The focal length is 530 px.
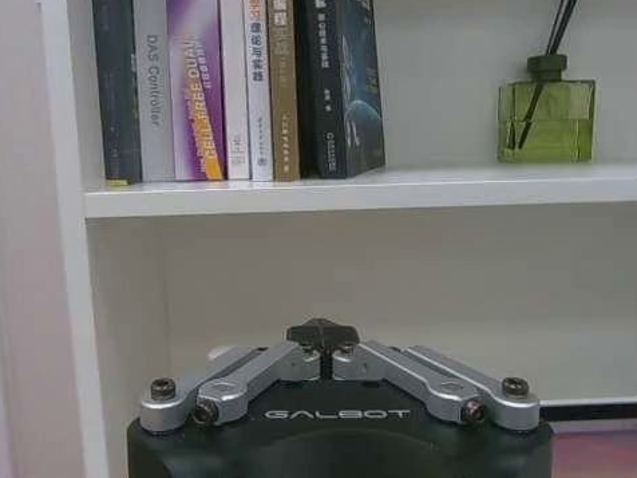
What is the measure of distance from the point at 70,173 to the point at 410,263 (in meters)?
0.414

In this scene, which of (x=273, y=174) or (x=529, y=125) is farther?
(x=529, y=125)

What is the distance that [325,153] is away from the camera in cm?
42.8

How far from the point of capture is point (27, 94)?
58.4 centimetres

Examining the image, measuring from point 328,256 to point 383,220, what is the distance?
0.260ft

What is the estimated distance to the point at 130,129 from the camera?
0.431 m

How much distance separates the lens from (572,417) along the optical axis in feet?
1.105

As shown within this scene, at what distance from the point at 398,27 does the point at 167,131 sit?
306mm

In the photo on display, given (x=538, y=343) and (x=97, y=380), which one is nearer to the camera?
(x=97, y=380)

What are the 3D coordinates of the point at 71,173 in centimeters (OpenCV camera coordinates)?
(-17.6, -4.7, 36.6)

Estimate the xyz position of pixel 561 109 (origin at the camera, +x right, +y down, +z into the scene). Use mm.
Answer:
(270, -145, 590)

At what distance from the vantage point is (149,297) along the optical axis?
21.84 inches

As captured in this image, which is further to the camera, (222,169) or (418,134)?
(418,134)

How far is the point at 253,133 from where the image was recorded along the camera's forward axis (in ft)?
1.390

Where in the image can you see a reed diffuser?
(548, 113)

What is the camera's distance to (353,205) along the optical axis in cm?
38.9

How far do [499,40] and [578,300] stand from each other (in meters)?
0.335

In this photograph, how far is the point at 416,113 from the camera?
2.010ft
